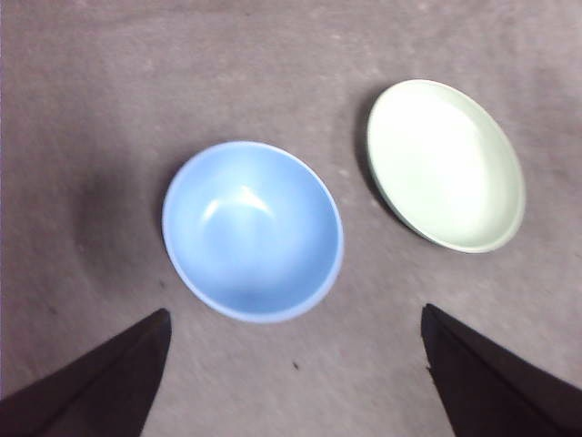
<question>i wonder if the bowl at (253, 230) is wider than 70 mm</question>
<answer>Yep</answer>
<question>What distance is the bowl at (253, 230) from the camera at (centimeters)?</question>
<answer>Roughly 35.1 cm</answer>
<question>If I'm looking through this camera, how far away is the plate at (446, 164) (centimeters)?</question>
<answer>Roughly 47.0 cm</answer>
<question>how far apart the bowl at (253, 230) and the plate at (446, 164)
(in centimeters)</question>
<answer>Roughly 24.9 cm</answer>
